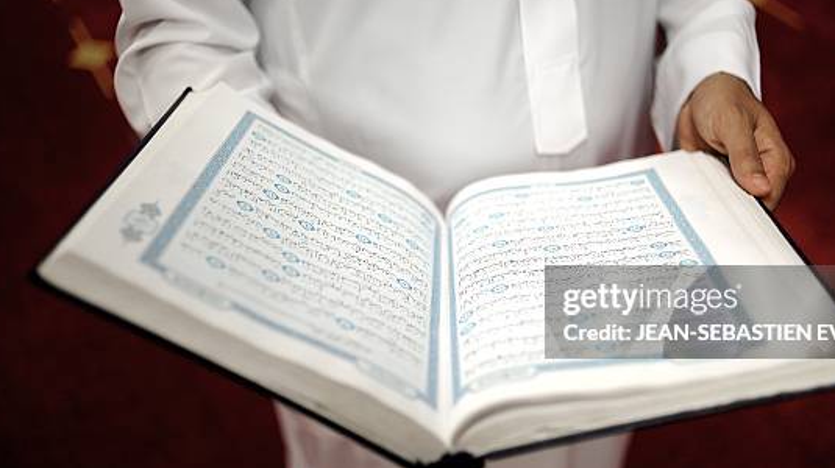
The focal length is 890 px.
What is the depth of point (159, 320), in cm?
48.5
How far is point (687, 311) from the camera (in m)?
0.560
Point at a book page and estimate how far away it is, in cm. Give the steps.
Position in the image: (281, 247)
Edge pixels: (131, 166), (437, 331)
Span in pixels = sqrt((437 - 131)**2 + (331 - 166)**2) = 348 px
Real span ~ 21.4 cm
Distance = focal length * real span / span in pixels = 890 * 21.4 / 348 = 54.7 cm
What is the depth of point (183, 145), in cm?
57.8
